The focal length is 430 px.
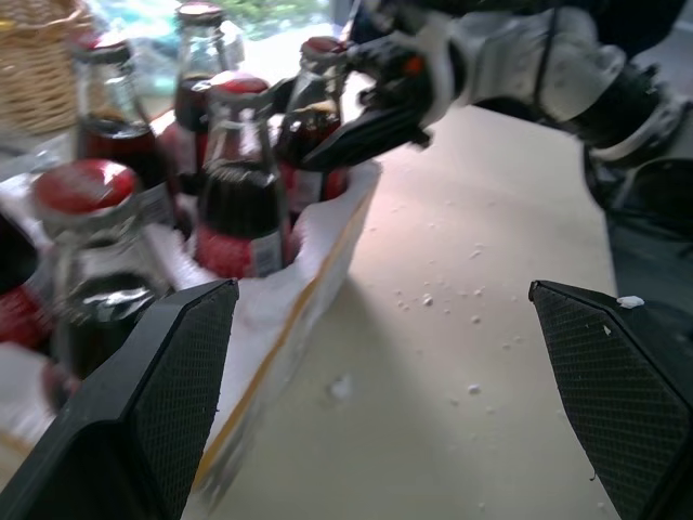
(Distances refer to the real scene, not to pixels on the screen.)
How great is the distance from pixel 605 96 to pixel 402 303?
0.211 meters

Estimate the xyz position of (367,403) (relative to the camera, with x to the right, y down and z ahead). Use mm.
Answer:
(15, 94, 283)

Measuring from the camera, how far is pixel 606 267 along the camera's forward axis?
1.414 ft

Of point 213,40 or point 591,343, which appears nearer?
point 591,343

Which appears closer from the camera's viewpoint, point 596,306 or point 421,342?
point 596,306

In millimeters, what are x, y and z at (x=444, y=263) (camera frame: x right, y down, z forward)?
(92, 1, 395)

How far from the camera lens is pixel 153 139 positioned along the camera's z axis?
8.97 inches

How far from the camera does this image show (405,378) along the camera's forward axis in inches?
11.84

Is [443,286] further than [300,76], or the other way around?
[443,286]

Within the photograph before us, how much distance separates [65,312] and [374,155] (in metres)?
0.189

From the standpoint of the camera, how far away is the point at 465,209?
46.6cm

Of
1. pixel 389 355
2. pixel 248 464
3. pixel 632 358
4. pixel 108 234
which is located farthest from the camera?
pixel 389 355

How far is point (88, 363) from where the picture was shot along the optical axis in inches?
5.63

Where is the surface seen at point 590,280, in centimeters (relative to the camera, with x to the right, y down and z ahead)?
(23.9, 1.7, 41.0)

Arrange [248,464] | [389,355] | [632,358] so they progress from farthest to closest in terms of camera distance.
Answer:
[389,355], [248,464], [632,358]

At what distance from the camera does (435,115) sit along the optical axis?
0.901 feet

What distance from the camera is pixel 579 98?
0.975 ft

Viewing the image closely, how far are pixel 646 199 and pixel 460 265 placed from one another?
15.7 centimetres

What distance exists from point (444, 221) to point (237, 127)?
0.959 ft

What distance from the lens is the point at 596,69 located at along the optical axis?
287 mm

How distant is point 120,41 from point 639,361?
0.239m

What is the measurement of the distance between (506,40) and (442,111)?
0.070 m

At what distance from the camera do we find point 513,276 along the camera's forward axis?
0.397 meters
